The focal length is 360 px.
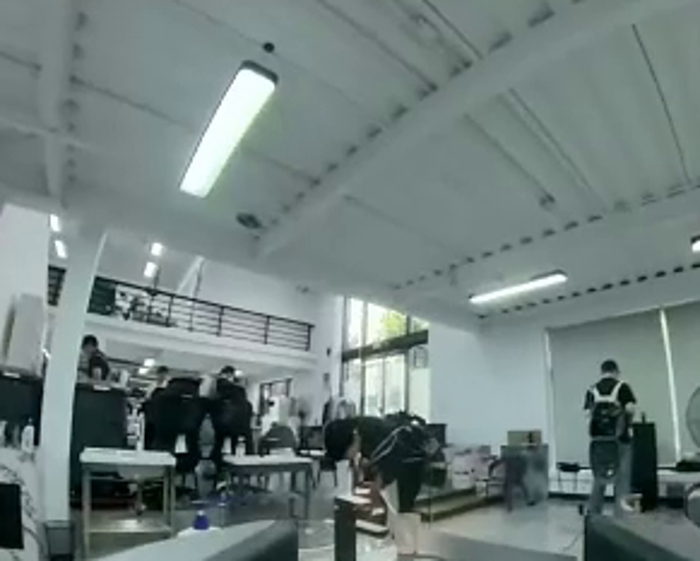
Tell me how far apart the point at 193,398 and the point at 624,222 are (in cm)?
442.0

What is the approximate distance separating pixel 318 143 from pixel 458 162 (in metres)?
1.032

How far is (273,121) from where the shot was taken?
2.561 meters

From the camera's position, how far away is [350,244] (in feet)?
13.662

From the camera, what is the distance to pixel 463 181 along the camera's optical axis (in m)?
2.876

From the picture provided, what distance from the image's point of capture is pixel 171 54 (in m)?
2.064

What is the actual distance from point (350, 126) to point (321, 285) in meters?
2.450

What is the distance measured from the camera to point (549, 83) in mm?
1869

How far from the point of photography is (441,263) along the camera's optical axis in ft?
14.294

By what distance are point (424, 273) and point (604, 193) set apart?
2448 mm

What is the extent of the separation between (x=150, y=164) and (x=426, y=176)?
7.469ft

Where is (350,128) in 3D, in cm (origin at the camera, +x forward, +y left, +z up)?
(254.8, 2.6, 104.7)

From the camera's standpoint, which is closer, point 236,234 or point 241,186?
point 241,186

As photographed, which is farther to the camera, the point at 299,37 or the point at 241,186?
the point at 241,186

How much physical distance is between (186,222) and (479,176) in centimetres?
288.9

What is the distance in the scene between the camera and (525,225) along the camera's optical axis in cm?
330.4

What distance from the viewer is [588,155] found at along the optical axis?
7.522 ft

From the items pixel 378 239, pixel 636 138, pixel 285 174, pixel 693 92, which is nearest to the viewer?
pixel 693 92

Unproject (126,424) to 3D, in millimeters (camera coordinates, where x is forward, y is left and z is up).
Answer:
(3234, 2191, -1267)

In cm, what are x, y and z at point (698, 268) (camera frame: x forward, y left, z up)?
(332.1, -429.3, 34.5)

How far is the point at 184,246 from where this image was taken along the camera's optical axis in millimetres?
3791

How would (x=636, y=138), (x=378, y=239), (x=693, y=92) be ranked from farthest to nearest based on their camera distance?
(x=378, y=239) > (x=636, y=138) > (x=693, y=92)
